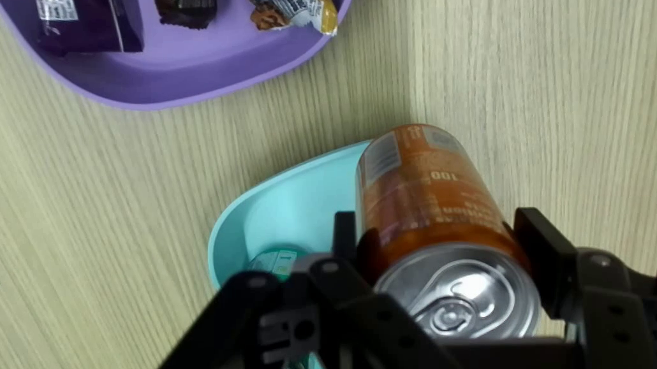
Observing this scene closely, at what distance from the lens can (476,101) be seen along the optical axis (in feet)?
0.922

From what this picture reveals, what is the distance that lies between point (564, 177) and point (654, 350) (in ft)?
0.807

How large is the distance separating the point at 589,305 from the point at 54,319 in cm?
38.6

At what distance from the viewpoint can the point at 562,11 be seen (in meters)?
0.257

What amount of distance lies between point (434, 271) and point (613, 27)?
0.218m

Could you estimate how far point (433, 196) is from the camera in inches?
5.87

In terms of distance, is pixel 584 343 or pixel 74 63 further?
pixel 74 63

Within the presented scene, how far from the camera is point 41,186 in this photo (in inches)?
12.48

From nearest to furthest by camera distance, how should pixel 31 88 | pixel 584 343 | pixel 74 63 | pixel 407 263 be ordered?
pixel 584 343
pixel 407 263
pixel 74 63
pixel 31 88

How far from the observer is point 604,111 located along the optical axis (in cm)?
28.1

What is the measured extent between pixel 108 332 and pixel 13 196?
0.125m

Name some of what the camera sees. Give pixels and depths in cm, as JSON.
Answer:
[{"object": "orange can", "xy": [430, 185], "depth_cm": 15.6}]

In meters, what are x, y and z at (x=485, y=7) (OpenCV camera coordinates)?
(0.088, -0.100, 0.258)

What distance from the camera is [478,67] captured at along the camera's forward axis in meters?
0.272

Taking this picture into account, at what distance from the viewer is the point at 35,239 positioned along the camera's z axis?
1.098 feet

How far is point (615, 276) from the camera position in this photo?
11.0 cm

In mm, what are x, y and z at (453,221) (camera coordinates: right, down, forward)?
(37, 11, 136)

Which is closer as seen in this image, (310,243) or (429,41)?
(429,41)
